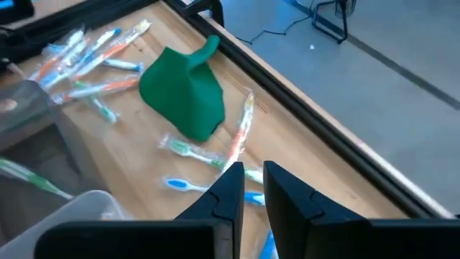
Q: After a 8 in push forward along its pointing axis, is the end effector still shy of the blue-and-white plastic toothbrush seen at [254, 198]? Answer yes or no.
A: no
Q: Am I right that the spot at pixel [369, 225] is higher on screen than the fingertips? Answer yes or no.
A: No.
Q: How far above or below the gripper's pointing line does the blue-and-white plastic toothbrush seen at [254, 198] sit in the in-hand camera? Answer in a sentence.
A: On the wrist cam picture, the blue-and-white plastic toothbrush seen at [254, 198] is away from where the fingers aim, vertically, by 4.9 in down.
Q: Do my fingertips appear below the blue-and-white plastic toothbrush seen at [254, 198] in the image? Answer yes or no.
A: No.
